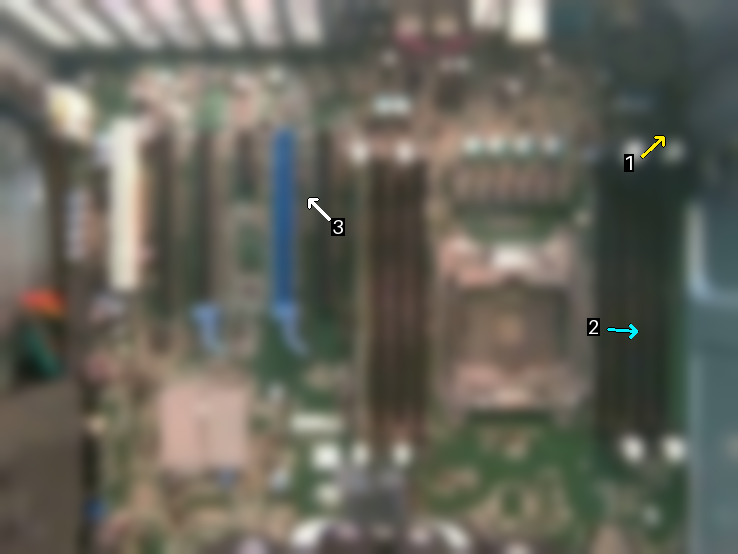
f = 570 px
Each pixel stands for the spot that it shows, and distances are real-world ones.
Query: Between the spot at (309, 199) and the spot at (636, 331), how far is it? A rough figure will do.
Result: My estimate is 183 millimetres.
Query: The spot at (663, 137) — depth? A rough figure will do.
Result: I'd say 301 millimetres.
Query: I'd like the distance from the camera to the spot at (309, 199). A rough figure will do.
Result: Its depth is about 296 millimetres.
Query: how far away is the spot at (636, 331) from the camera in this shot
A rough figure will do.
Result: The camera is 299 millimetres from the spot at (636, 331).
